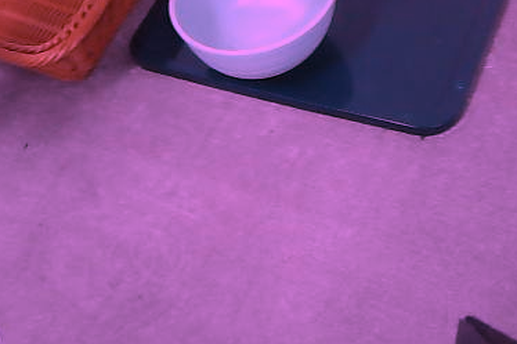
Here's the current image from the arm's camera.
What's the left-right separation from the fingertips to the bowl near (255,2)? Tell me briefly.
Looks like 0.022 metres to the right.
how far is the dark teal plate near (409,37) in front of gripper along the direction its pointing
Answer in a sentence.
It's 0.358 metres.
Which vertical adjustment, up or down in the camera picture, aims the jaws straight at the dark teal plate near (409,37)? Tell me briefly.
Up, in the camera frame.
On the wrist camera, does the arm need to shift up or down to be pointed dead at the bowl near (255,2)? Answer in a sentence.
Move up in the image.
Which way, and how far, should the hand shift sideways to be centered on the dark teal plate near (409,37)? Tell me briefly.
Just about 0.133 metres to the right.
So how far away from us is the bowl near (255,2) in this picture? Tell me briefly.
About 0.492 metres.
